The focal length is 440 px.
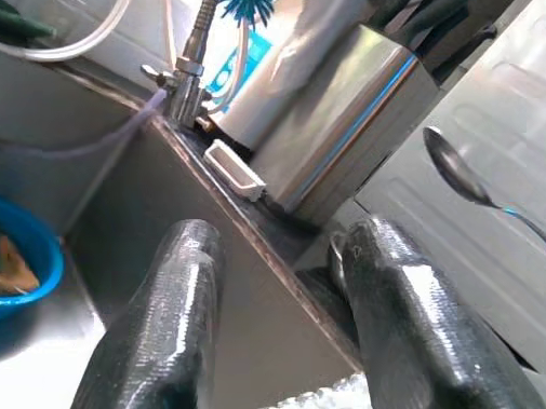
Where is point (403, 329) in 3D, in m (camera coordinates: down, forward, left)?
(0.019, 0.066, -0.020)

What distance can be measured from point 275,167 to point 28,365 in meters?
0.33

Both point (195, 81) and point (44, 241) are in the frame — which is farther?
point (44, 241)

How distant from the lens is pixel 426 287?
68mm

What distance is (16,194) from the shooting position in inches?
19.16

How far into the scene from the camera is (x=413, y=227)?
0.71 meters

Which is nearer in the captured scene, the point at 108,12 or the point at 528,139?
the point at 108,12

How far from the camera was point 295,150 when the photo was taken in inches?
19.86

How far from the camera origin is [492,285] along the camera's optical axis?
2.114 ft

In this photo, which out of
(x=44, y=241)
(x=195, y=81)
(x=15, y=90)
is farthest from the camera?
(x=44, y=241)

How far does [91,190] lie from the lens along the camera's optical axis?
0.54 m

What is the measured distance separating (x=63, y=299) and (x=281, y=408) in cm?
39.9

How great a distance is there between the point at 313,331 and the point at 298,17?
34.7 centimetres

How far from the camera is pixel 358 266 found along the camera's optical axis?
0.09 meters

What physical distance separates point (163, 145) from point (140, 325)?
454 millimetres

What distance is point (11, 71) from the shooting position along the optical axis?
407 mm

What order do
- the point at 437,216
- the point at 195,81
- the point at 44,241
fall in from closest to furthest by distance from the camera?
the point at 195,81 < the point at 44,241 < the point at 437,216

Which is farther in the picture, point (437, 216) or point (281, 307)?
point (437, 216)

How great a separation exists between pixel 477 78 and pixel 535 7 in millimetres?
119

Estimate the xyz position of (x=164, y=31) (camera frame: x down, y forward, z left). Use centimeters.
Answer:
(-18.6, 46.5, 11.7)

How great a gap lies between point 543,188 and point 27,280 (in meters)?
0.65

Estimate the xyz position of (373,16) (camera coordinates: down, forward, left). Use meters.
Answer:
(-0.217, 0.512, -0.115)

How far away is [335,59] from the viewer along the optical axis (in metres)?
0.51
